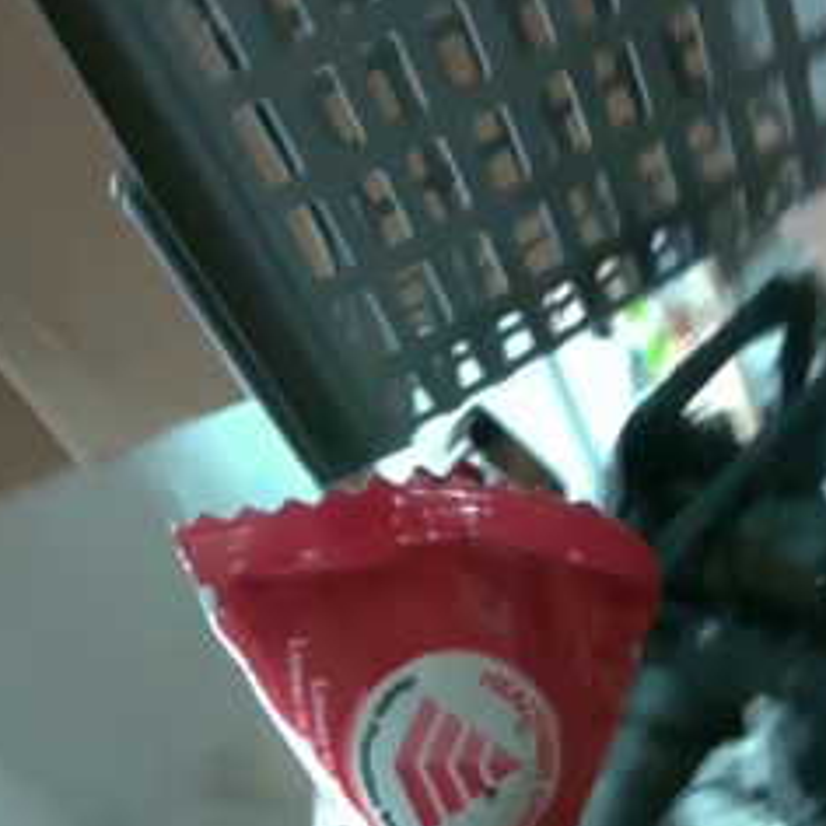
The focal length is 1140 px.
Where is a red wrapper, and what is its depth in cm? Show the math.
Position in the image: (435, 603)
Opposite edges: (327, 775), (657, 576)
Size in pixels = √((657 − 327)² + (775 − 576)²) = 385 px
True size ≈ 3.4 cm
Distance = focal length × true size / size in pixels = 1140 × 3.4 / 385 = 10.1 cm
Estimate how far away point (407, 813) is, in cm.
8.9
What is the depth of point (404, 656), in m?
0.095
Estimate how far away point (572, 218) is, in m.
0.401
